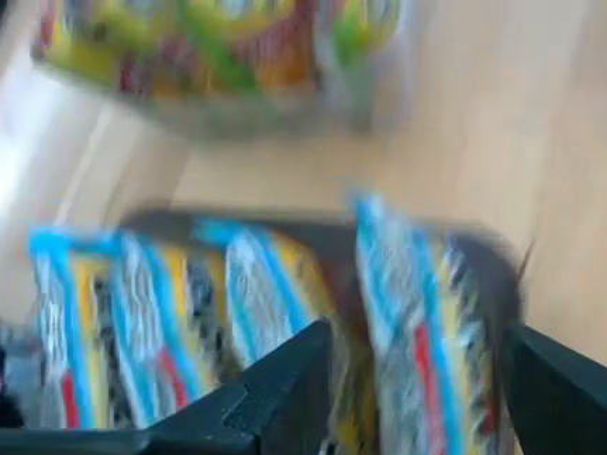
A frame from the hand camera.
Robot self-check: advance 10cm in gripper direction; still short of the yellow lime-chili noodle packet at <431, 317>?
nope

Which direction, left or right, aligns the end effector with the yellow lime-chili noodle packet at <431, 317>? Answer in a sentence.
Aligning the TCP with the yellow lime-chili noodle packet at <431, 317> requires a shift to the right.

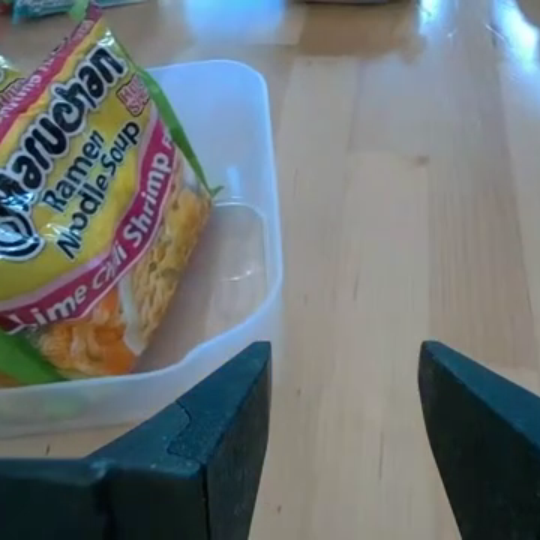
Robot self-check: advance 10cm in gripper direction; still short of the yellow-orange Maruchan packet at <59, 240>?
nope

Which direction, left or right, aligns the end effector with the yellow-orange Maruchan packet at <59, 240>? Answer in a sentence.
Aligning the TCP with the yellow-orange Maruchan packet at <59, 240> requires a shift to the left.

